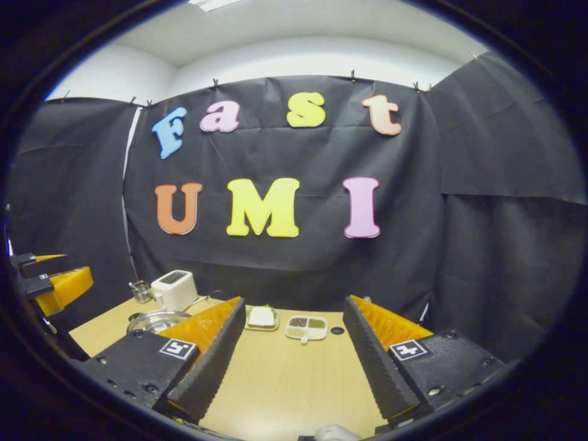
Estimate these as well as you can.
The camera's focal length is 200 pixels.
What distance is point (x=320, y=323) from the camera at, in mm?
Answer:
684
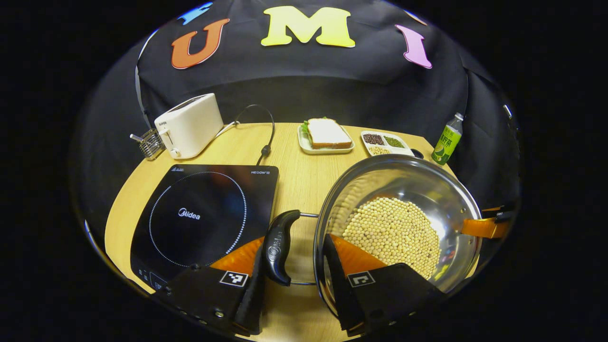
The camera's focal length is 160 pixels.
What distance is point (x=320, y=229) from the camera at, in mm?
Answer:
128
